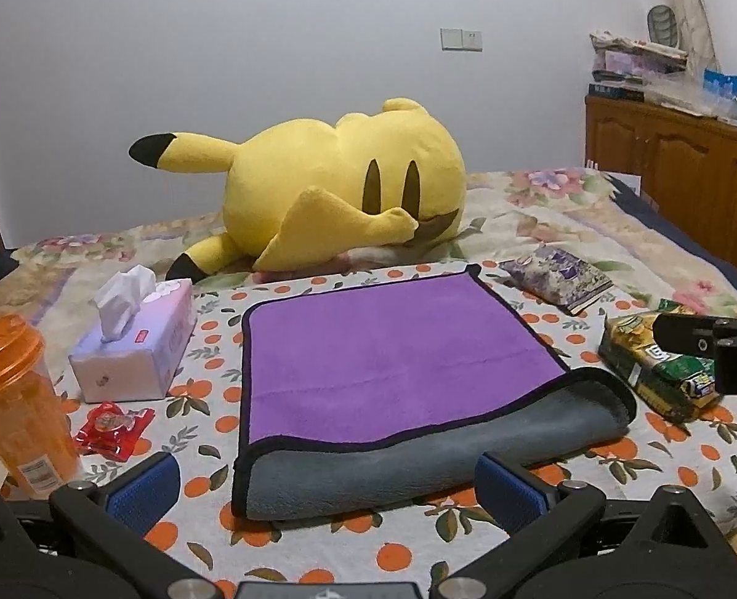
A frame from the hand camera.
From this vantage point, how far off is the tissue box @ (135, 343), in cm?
37.2 centimetres
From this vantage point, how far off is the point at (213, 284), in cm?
67.0 centimetres
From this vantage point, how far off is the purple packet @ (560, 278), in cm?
52.7 centimetres
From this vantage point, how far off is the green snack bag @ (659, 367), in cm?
33.9 centimetres
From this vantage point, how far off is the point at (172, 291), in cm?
46.8 centimetres
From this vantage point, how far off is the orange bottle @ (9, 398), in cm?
22.1 centimetres
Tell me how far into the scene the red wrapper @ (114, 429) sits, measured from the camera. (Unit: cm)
32.8 centimetres
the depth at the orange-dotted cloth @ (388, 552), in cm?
24.5 centimetres
